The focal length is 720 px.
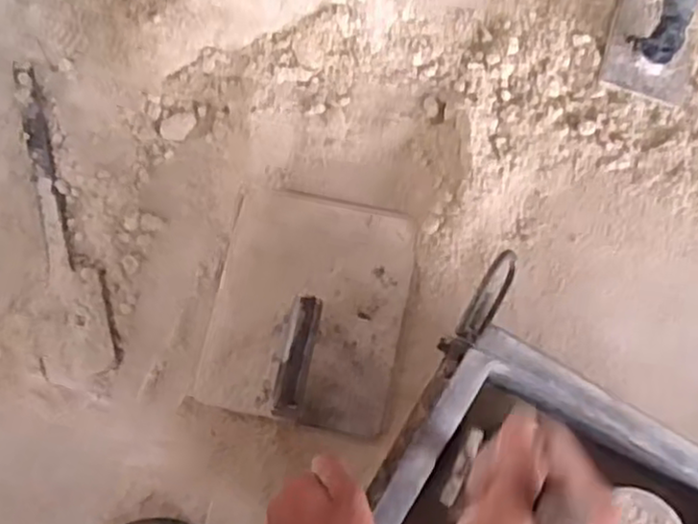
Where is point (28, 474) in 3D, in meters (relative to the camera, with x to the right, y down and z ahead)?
(-0.272, 0.180, 0.585)

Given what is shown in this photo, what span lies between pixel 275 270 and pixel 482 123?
0.755 ft

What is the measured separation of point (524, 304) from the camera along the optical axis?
0.66 metres

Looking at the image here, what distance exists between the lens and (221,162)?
67.3 centimetres

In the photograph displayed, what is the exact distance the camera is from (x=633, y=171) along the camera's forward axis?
690mm

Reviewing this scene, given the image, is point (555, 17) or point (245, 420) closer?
point (245, 420)

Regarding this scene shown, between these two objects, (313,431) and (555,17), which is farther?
(555,17)

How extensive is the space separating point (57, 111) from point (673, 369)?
2.011 ft

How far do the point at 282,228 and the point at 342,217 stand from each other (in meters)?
0.06

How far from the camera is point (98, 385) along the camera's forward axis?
23.96 inches

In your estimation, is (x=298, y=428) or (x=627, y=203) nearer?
(x=298, y=428)

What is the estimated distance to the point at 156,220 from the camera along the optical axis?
0.66 metres

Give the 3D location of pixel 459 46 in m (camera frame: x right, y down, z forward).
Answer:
(0.102, -0.201, 0.695)

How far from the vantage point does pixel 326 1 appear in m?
0.67

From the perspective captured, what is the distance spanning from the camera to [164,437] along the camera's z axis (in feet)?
1.97

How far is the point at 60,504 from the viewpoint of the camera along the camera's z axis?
58.2 centimetres

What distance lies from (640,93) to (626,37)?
5.5 centimetres

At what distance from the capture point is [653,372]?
64.8 centimetres

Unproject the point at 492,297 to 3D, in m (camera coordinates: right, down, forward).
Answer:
(0.113, 0.029, 0.577)

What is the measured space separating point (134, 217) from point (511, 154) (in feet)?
1.15

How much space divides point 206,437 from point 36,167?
0.30m
